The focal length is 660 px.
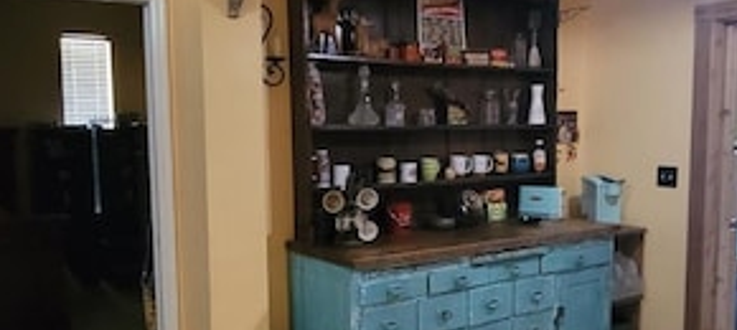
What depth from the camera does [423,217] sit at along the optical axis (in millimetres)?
3533

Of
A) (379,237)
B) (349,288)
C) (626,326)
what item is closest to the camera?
(349,288)

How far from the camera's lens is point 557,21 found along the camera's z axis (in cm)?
393

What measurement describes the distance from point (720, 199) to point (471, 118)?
4.65 ft

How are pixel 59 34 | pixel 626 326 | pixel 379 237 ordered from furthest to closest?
pixel 59 34, pixel 626 326, pixel 379 237

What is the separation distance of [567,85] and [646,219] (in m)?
0.92

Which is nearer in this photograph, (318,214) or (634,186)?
(318,214)

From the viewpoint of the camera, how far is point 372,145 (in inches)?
132

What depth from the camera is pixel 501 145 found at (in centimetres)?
386

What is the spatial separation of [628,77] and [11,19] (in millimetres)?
4689

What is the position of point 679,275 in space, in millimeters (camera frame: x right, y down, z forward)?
(1726, 623, 3773)

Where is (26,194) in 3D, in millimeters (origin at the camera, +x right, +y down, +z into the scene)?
(-2801, 242, 5265)

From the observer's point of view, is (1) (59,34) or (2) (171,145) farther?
(1) (59,34)

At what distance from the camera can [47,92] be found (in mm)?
5475

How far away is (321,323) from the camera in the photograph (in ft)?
9.29

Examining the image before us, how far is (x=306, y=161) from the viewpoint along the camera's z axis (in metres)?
2.96

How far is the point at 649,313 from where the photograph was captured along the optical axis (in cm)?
393

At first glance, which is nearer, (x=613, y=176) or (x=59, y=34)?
(x=613, y=176)

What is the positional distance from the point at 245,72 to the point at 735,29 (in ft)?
8.68

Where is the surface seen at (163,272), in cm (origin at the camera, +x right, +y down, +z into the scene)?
(-91, 48, 286)

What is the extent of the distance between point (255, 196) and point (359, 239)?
55cm

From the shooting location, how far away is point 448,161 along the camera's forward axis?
11.8 ft

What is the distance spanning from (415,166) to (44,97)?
12.0 feet
